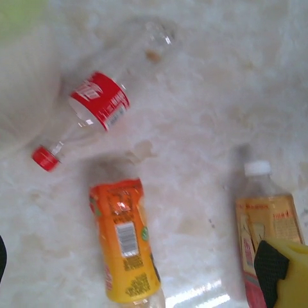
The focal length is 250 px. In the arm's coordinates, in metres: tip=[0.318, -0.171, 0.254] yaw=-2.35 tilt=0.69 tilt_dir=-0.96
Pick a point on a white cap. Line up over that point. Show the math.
White cap: at (257, 168)
Going straight down, the gripper lands at: (103, 224)
Error right in the image ≈ 0.186 m
Error up in the image ≈ 0.066 m
Image right, in the arm's axes = (cos(yaw), sin(yaw)) = (cos(-2.35), sin(-2.35)) = (-0.703, -0.711)
Image up, in the arm's axes = (-sin(yaw), cos(yaw)) = (0.711, -0.703)
Move = error right * image right + error up * image up = 0.186 * (-0.703, -0.711) + 0.066 * (0.711, -0.703) = (-0.084, -0.179) m
New position = tip + move = (0.318, -0.171) + (-0.084, -0.179) = (0.234, -0.350) m
Length of the move = sqrt((-0.084)^2 + (-0.179)^2) = 0.198 m
Lined up already (within 0.02 m)? 0.198 >= 0.02, so no
